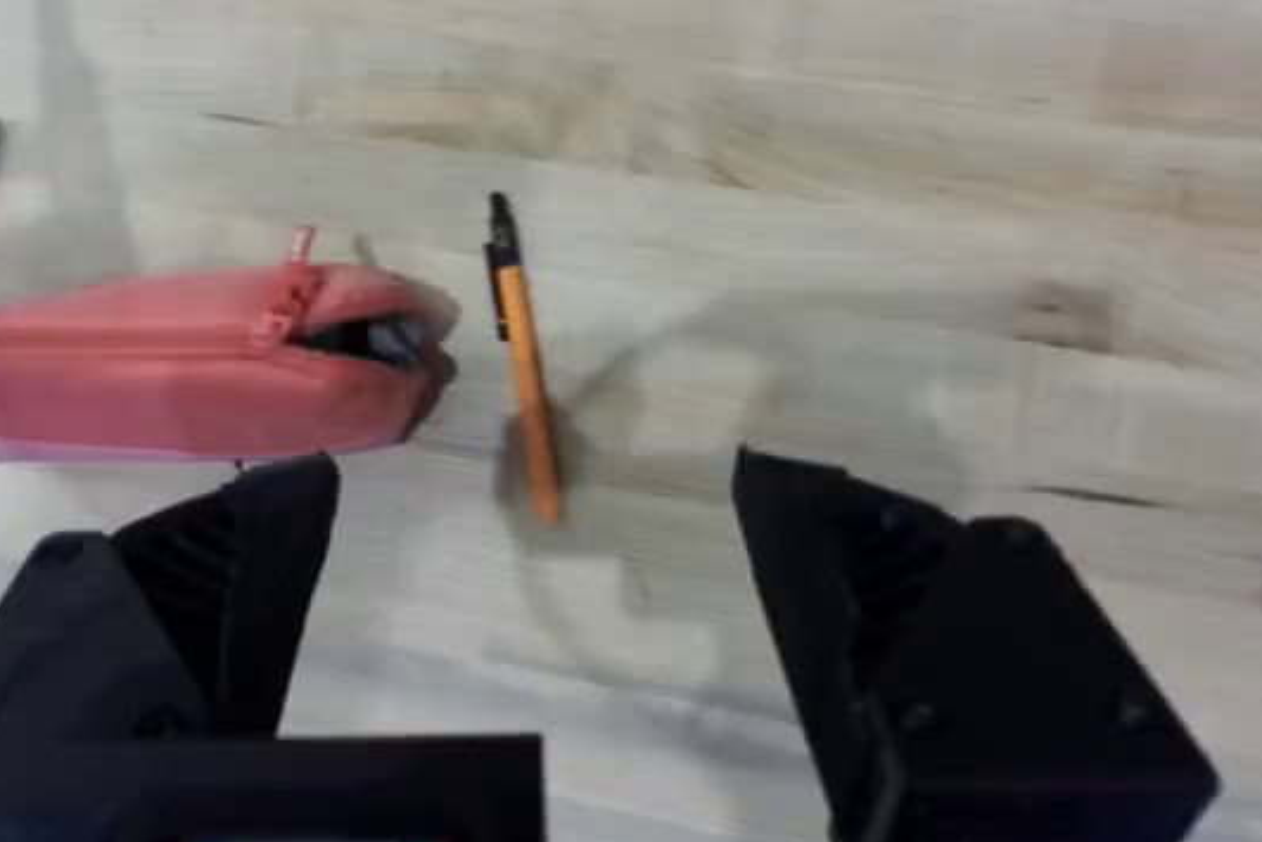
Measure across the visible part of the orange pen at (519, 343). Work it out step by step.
True span ≈ 14.6 cm
Edge pixels: (492, 193), (552, 519)
Apparent span = sqrt((552 - 492)^2 + (519 - 193)^2) = 331 px
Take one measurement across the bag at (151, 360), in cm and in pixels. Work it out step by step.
True span ≈ 8.0 cm
Edge pixels: (141, 275), (163, 459)
Apparent span = sqrt((163 - 141)^2 + (459 - 275)^2) = 185 px
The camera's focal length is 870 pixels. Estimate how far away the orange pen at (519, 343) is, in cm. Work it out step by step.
Distance = focal length * true span / apparent span = 870 * 14.6 / 331 = 38.4 cm
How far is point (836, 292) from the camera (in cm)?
36.8
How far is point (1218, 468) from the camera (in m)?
0.35
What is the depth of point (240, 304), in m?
0.33
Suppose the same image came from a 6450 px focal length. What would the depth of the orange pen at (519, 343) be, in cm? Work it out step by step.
Distance = focal length * true span / apparent span = 6450 * 14.6 / 331 = 284.5 cm
